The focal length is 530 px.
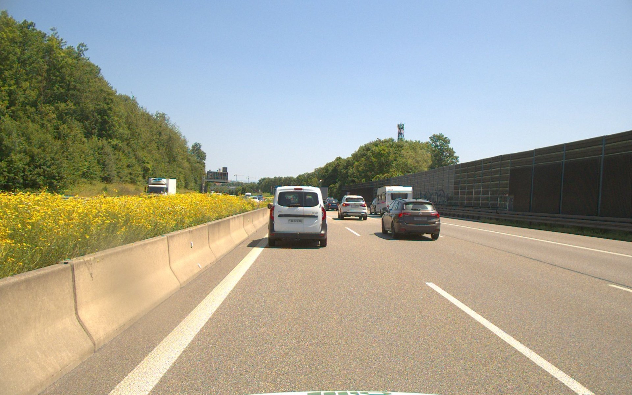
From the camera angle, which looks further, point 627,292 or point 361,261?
point 361,261

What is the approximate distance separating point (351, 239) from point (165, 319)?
1328cm

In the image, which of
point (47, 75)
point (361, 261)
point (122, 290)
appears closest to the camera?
point (122, 290)

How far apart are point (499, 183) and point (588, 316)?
36.3 metres

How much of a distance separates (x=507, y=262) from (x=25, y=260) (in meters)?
11.1

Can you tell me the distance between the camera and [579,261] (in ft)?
45.0

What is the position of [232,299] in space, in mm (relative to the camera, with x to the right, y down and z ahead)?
(-1317, 1490, 7936)

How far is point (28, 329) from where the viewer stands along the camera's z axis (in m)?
4.16

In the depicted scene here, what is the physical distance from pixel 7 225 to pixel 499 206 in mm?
40294

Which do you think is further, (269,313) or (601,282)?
(601,282)

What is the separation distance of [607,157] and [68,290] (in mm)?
28403

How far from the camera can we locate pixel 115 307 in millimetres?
5838

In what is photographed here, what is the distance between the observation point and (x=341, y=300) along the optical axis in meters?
7.96

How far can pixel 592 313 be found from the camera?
7.24 metres

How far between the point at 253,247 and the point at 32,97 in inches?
2377

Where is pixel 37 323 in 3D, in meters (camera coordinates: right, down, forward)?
(-2.31, 1.00, 4.31)

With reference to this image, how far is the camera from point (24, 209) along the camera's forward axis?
580 cm

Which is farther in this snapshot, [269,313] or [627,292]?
[627,292]

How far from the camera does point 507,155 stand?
40.7 metres

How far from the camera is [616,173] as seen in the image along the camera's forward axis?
26564 millimetres

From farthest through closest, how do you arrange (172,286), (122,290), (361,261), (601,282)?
(361,261), (601,282), (172,286), (122,290)

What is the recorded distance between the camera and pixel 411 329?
6.20m

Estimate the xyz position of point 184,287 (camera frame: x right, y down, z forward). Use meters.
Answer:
(-2.24, 1.47, 8.75)
